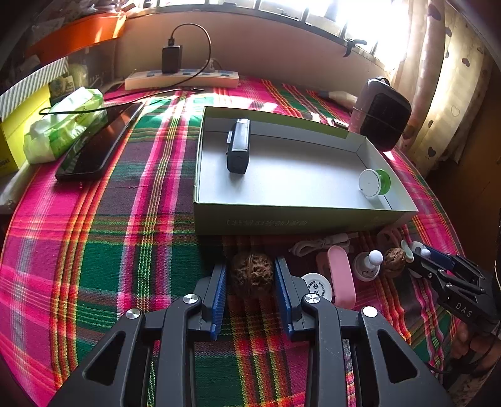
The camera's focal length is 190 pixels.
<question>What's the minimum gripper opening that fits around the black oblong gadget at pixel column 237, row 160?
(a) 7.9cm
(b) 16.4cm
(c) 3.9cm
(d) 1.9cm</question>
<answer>d</answer>
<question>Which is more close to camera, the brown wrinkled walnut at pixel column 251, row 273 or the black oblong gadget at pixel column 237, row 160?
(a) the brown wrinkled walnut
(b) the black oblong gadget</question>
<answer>a</answer>
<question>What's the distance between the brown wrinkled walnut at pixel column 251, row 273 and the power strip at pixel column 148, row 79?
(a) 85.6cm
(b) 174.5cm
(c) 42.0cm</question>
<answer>c</answer>
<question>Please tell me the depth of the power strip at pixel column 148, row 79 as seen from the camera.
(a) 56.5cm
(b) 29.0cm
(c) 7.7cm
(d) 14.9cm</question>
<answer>b</answer>
